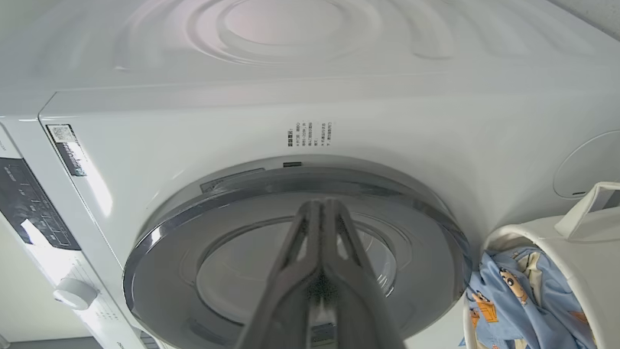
How distant is the spot at pixel (124, 216) from the spot at pixel (96, 312) (inches)?
12.5
Depth check: is the spot at pixel (529, 38) in front of the spot at pixel (19, 8) from the camera's point of view?
yep
how far is it the spot at pixel (414, 1) to the spot at pixel (407, 278)
In inches, please.
17.6
Which one is less deep in the scene, the spot at pixel (414, 1) or the spot at pixel (124, 216)?
spot at pixel (124, 216)
